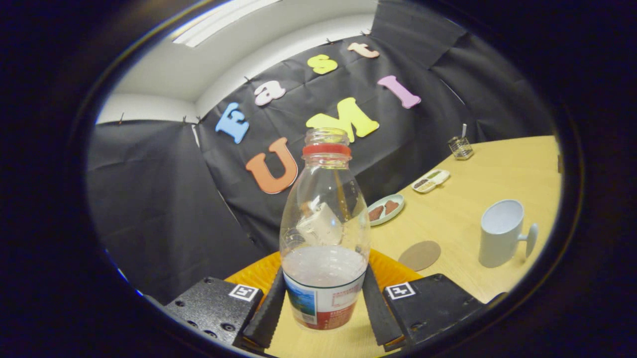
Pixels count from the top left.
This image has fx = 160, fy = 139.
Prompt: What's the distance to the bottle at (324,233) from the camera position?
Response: 3.4 inches from the camera.

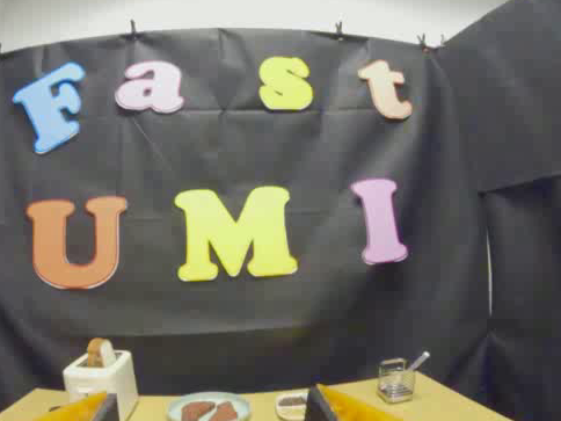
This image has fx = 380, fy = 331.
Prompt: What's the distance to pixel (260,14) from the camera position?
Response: 56.2 inches from the camera.

